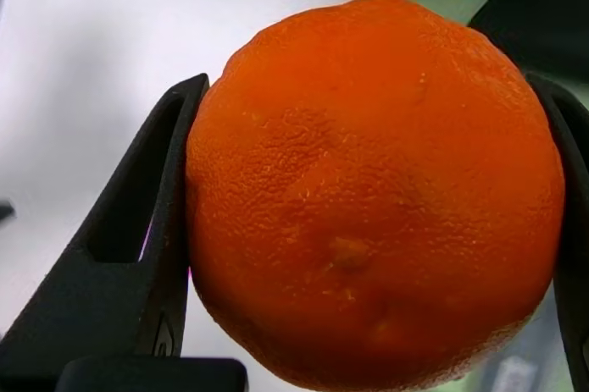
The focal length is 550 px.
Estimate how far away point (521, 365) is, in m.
0.275
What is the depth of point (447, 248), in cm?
7.7
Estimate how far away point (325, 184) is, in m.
0.078
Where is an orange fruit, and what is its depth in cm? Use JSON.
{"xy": [375, 195], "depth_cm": 7.7}
